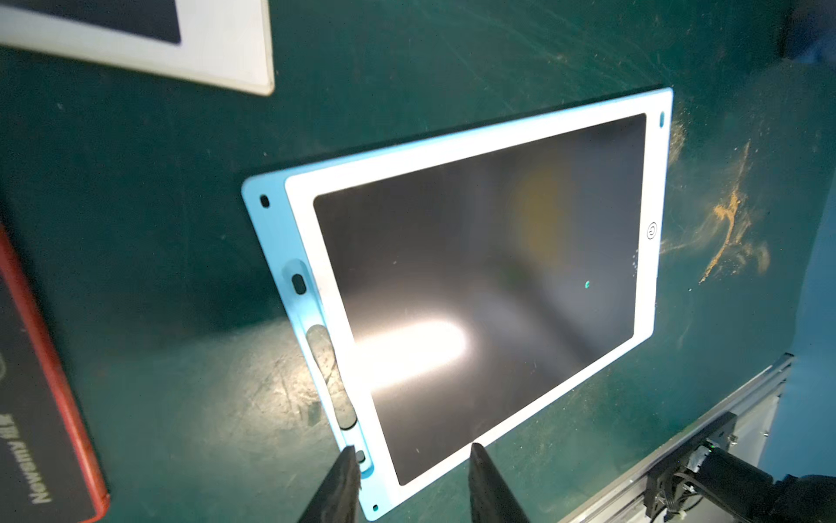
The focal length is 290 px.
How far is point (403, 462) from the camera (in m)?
0.183
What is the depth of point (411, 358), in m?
0.167
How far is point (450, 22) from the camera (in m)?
0.133
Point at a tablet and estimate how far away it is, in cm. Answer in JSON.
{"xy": [466, 251], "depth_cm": 16.5}
